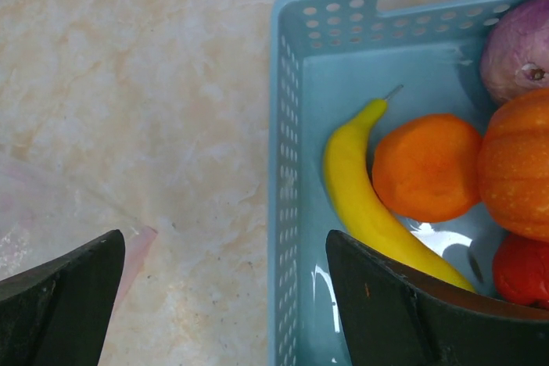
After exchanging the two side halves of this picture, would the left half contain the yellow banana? Yes.
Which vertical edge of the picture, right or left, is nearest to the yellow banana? Right.
